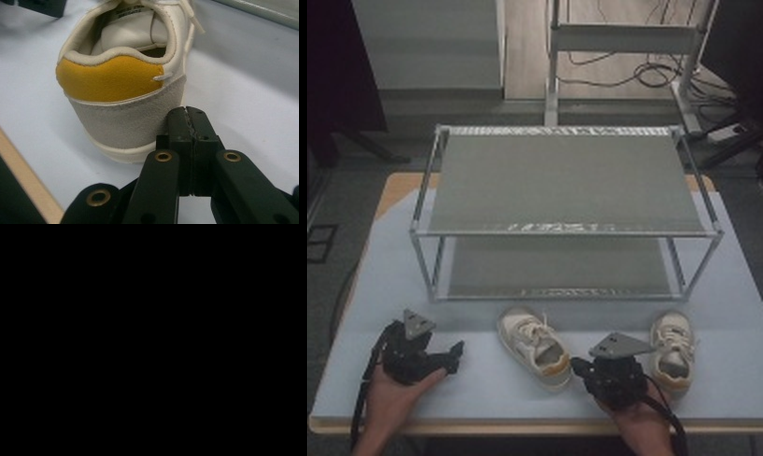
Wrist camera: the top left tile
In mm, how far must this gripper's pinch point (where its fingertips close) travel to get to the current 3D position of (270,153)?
56

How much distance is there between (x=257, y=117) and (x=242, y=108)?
0.036 ft

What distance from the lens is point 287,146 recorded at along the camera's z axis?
0.376 feet

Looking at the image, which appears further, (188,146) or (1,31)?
(1,31)

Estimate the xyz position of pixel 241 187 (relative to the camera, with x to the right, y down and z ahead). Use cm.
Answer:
(2.5, 2.0, 5.2)

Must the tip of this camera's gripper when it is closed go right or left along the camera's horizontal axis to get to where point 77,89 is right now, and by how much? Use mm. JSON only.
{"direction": "left", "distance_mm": 46}

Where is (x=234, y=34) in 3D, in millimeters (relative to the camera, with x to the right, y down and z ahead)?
(73, -67, 169)

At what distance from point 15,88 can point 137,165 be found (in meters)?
0.132

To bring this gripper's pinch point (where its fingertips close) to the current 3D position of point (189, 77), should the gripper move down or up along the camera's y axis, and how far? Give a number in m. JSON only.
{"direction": "up", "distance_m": 0.033}

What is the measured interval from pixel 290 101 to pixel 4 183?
0.195m

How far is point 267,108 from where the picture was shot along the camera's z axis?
12.9cm

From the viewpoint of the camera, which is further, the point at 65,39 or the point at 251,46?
the point at 65,39

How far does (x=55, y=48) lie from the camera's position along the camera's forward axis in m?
0.200

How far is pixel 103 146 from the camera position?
9.9 cm

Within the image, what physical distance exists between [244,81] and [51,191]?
5.82 inches

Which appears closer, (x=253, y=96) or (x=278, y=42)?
(x=253, y=96)

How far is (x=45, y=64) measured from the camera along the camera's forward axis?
19.0cm

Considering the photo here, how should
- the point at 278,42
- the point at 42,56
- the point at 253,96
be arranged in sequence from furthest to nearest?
the point at 42,56
the point at 278,42
the point at 253,96

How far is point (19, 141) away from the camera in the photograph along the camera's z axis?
6.01 inches

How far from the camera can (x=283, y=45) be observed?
153 mm

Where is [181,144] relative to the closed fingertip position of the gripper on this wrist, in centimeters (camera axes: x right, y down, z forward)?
(-0.7, 0.5, -3.8)

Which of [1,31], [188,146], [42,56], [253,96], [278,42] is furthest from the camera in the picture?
[1,31]

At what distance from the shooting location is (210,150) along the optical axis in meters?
0.072

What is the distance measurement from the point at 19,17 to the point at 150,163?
257mm

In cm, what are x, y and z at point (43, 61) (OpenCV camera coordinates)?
(-9.5, -4.6, 19.3)

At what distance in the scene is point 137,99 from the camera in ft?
0.276
